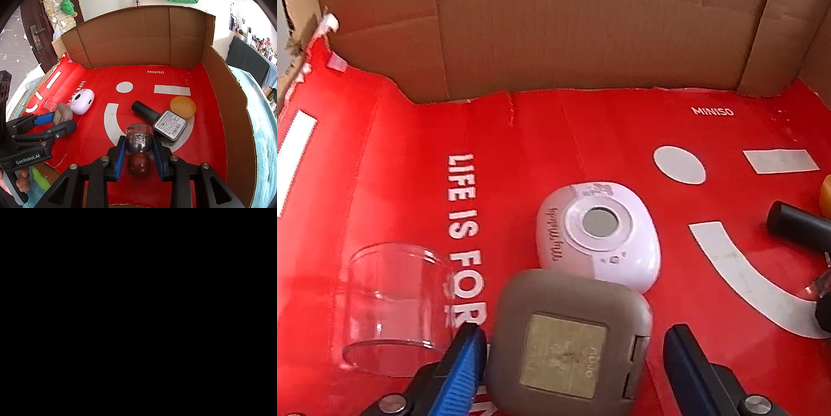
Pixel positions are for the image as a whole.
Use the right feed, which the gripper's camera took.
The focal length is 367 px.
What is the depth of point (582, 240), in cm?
13.1
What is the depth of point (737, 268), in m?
0.158
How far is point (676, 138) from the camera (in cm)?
21.3
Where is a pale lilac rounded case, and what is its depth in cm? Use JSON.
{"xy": [600, 234], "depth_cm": 13.3}
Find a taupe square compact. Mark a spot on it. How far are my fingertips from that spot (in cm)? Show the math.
Where the fingertips would meet: at (572, 333), depth ~ 13.1 cm
Taupe square compact: at (571, 352), depth ~ 10.3 cm
Ahead = object depth - fingertip depth = 10.3 - 13.1 = -2.8 cm
Right of the fingertips ~ 0.0 cm
Down from the fingertips ~ -0.1 cm
Straight-line distance = sqrt(ahead**2 + right**2 + down**2) = sqrt((-2.8)**2 + 0.0**2 + (-0.1)**2) = 2.8 cm
